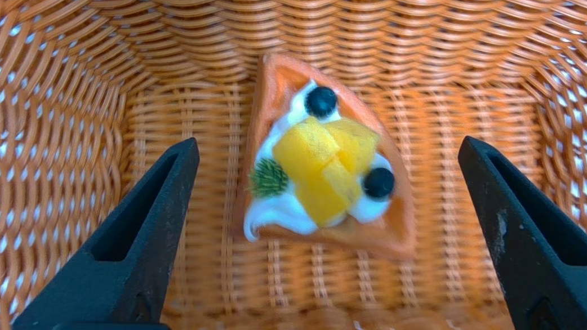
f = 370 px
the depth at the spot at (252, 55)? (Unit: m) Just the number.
0.183
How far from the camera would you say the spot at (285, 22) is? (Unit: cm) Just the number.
16.2
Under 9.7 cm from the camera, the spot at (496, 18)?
no
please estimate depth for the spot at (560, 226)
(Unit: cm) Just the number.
8.4
